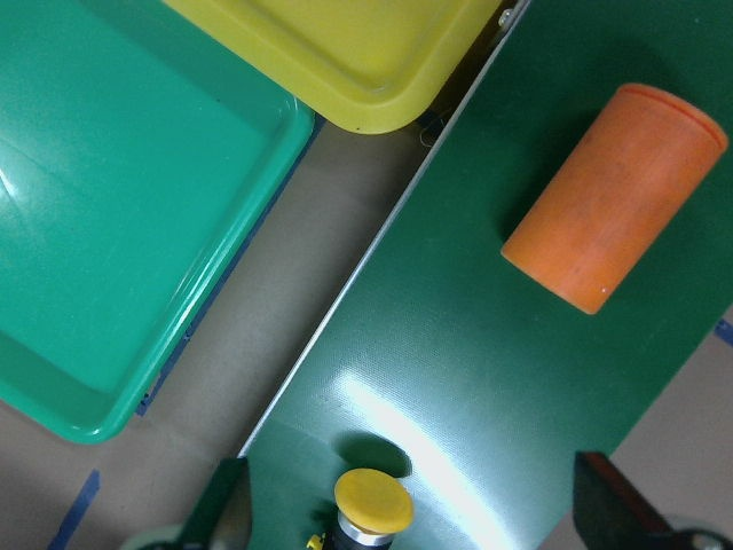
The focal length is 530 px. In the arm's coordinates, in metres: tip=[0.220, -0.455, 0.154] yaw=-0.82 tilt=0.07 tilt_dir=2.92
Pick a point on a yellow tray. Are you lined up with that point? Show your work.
Yellow tray: at (370, 62)
Spot straight below the gripper: (405, 366)
Gap right in the image: about -0.017 m
Gap up in the image: about 0.152 m
Image right, in the arm's axes = (cos(yaw), sin(yaw)) = (cos(-0.82), sin(-0.82)) = (0.682, -0.731)
Image up, in the arm's axes = (-sin(yaw), cos(yaw)) = (0.731, 0.682)
Move = gap right * image right + gap up * image up = -0.017 * (0.682, -0.731) + 0.152 * (0.731, 0.682) = (0.100, 0.116) m
Target = tip + move = (0.220, -0.455) + (0.100, 0.116) = (0.320, -0.339) m
Length of the move = sqrt(0.100^2 + 0.116^2) = 0.153 m
Lined up (within 0.02 m)? 0.153 >= 0.02, so no
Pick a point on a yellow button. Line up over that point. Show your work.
Yellow button: at (372, 499)
Spot straight below the gripper: (405, 366)
Gap right in the image: about -0.016 m
Gap up in the image: about -0.060 m
Image right, in the arm's axes = (cos(yaw), sin(yaw)) = (cos(-0.82), sin(-0.82)) = (0.682, -0.731)
Image up, in the arm's axes = (-sin(yaw), cos(yaw)) = (0.731, 0.682)
Move = gap right * image right + gap up * image up = -0.016 * (0.682, -0.731) + (-0.060) * (0.731, 0.682) = (-0.055, -0.029) m
Target = tip + move = (0.220, -0.455) + (-0.055, -0.029) = (0.165, -0.484) m
Length of the move = sqrt((-0.055)^2 + (-0.029)^2) = 0.062 m
Lined up before moving (within 0.02 m)? 0.062 >= 0.02, so no
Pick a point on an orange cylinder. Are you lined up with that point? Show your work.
Orange cylinder: at (649, 148)
Spot straight below the gripper: (405, 366)
Gap right in the image: about 0.092 m
Gap up in the image: about 0.096 m
Image right, in the arm's axes = (cos(yaw), sin(yaw)) = (cos(-0.82), sin(-0.82)) = (0.682, -0.731)
Image up, in the arm's axes = (-sin(yaw), cos(yaw)) = (0.731, 0.682)
Move = gap right * image right + gap up * image up = 0.092 * (0.682, -0.731) + 0.096 * (0.731, 0.682) = (0.133, -0.002) m
Target = tip + move = (0.220, -0.455) + (0.133, -0.002) = (0.353, -0.457) m
Length of the move = sqrt(0.133^2 + (-0.002)^2) = 0.133 m
Lined up (within 0.02 m)? 0.133 >= 0.02, so no
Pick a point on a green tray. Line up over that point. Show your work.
Green tray: at (149, 148)
Spot straight below the gripper: (405, 366)
Gap right in the image: about -0.144 m
Gap up in the image: about 0.110 m
Image right, in the arm's axes = (cos(yaw), sin(yaw)) = (cos(-0.82), sin(-0.82)) = (0.682, -0.731)
Image up, in the arm's axes = (-sin(yaw), cos(yaw)) = (0.731, 0.682)
Move = gap right * image right + gap up * image up = -0.144 * (0.682, -0.731) + 0.110 * (0.731, 0.682) = (-0.018, 0.180) m
Target = tip + move = (0.220, -0.455) + (-0.018, 0.180) = (0.202, -0.275) m
Length of the move = sqrt((-0.018)^2 + 0.180^2) = 0.181 m
Lined up before moving (within 0.02 m)? 0.181 >= 0.02, so no
